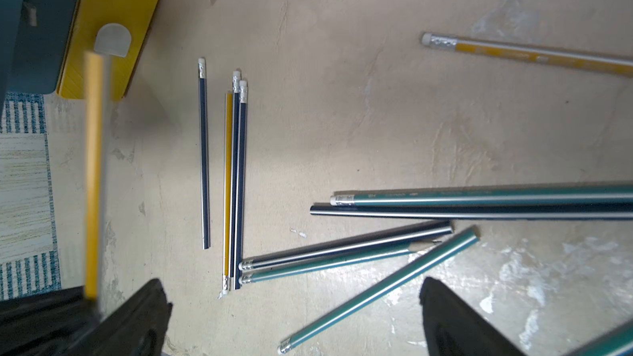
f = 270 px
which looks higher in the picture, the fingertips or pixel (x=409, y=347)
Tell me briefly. In the picture, the fingertips appear higher than pixel (x=409, y=347).
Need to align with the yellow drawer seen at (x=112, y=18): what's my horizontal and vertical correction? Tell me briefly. 206 millimetres left and 69 millimetres up, roughly.
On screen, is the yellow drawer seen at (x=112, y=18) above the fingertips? Yes.
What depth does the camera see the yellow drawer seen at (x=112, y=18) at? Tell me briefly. Around 304 millimetres.
